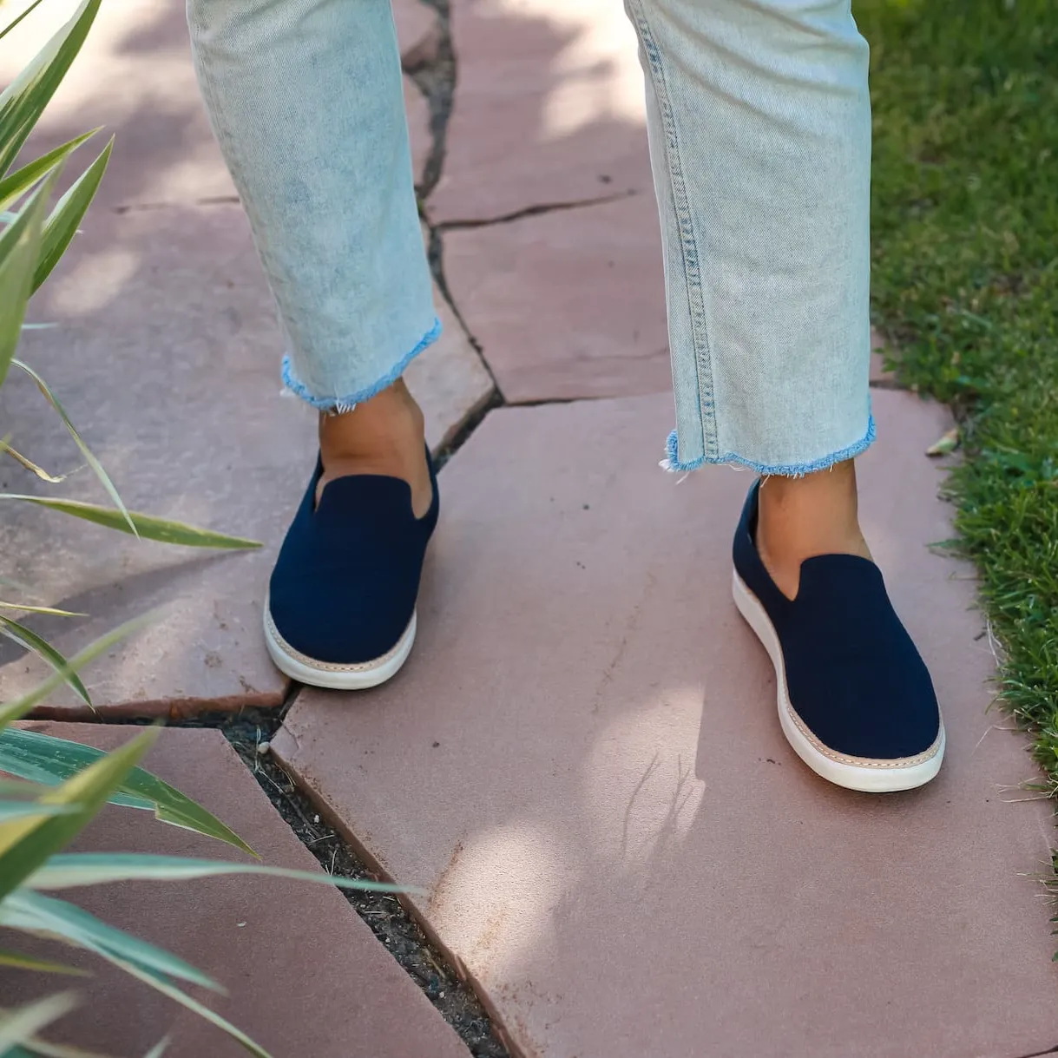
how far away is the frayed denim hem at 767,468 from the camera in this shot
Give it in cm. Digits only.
124.1

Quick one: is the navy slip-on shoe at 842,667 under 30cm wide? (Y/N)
Y

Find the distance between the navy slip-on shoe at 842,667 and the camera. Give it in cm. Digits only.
126.4

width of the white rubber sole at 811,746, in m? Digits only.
0.097

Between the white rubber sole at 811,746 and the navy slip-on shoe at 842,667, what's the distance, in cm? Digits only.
5.9

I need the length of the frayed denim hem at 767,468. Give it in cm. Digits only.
14.0

